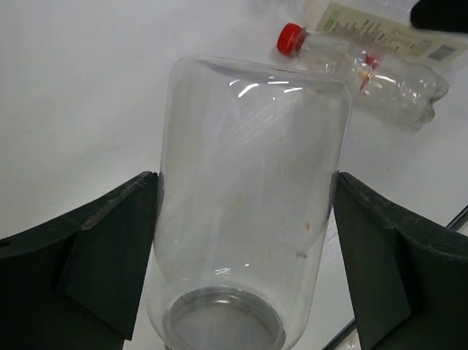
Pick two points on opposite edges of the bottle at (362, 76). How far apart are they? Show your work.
True span ~ 15.3 cm
Edge pixels: (277, 44), (433, 103)
Apparent span = sqrt((433 - 277)**2 + (103 - 44)**2) = 167 px
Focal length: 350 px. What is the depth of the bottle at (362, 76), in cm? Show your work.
Distance from the camera = focal length * true span / apparent span = 350 * 15.3 / 167 = 32.1 cm
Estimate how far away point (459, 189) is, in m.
0.355
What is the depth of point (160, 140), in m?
0.324
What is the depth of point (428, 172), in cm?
35.4
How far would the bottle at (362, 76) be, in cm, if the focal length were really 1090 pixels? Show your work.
Distance from the camera = focal length * true span / apparent span = 1090 * 15.3 / 167 = 99.9 cm
